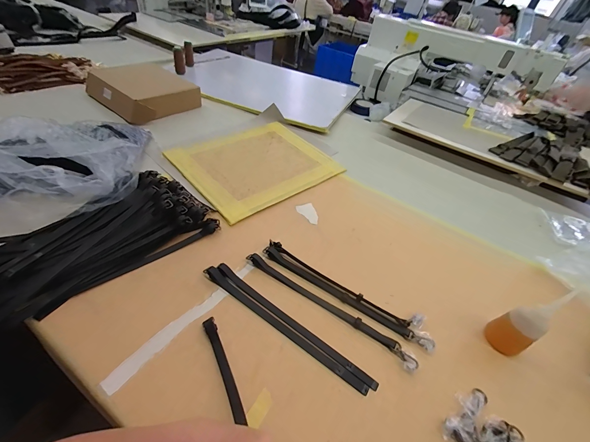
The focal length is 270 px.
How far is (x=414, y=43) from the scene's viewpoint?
1595 mm

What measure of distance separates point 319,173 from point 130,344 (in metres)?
0.676

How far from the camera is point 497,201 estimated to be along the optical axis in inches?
36.98

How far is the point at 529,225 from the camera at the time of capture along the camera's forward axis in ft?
2.811

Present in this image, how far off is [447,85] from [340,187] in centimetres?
123.1

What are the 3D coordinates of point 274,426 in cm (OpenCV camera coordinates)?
(-3.0, 29.9, 38.7)

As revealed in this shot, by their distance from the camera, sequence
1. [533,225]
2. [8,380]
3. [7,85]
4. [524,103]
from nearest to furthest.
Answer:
1. [8,380]
2. [533,225]
3. [7,85]
4. [524,103]

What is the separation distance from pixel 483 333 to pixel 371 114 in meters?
1.120

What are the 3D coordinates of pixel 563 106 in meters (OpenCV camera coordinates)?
(1.445, -0.615, 1.434)

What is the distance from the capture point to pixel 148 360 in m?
0.422

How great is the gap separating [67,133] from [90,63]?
86.5 centimetres

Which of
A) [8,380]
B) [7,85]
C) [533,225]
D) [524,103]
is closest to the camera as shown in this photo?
[8,380]

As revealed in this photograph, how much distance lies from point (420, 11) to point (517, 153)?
175.8 cm

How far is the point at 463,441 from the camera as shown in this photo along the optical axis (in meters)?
0.390

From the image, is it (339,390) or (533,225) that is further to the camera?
(533,225)

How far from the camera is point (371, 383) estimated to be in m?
0.443

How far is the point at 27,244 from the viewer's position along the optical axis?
0.509 meters

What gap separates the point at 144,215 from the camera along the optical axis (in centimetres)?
58.8

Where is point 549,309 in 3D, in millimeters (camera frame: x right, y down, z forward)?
(432, 151, 452)

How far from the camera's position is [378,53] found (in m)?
1.689

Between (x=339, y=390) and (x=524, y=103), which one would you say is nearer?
(x=339, y=390)

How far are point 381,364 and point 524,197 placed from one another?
3.039 ft

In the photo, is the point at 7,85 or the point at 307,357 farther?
the point at 7,85
